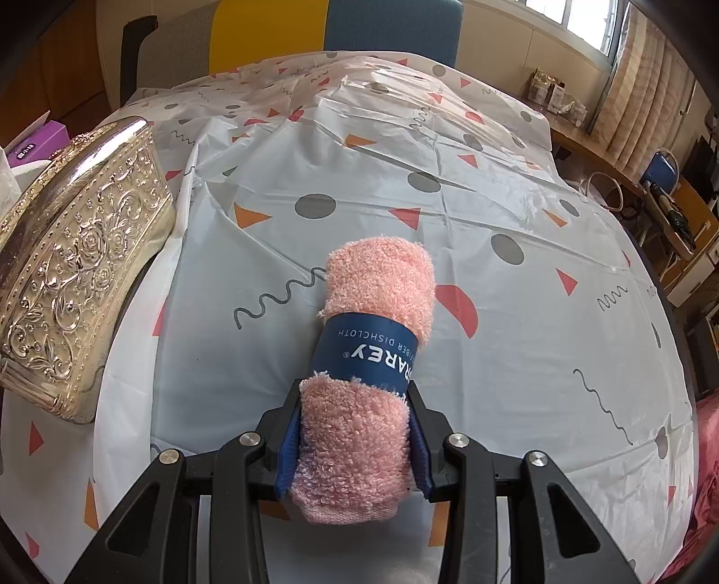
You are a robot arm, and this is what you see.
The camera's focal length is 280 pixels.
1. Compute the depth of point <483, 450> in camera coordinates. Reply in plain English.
From the viewpoint of this photo, point <483, 450> is 6.9 cm away.
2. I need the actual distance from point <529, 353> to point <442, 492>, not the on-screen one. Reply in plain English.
The distance separating point <529, 353> and point <442, 492> is roughly 11.6 cm.
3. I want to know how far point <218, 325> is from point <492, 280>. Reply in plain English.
Going straight from point <218, 325> to point <492, 280> covers 17.3 cm.
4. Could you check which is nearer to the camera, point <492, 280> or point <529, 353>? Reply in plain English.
The nearer to the camera, of point <492, 280> and point <529, 353>, is point <529, 353>.
